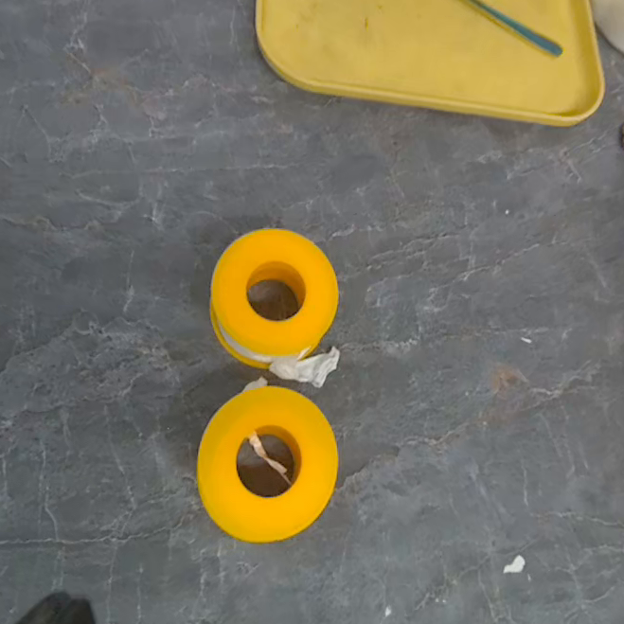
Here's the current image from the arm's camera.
Discarding the one that sits higher in the picture, which of the yellow-topped spool at (272, 254) or the yellow-flanged spool at (265, 411) is kept? -> the yellow-flanged spool
If the items were listed from top to bottom as they appear in the image, would the yellow-flanged spool at (265, 411) come before the yellow-topped spool at (272, 254)? -> no
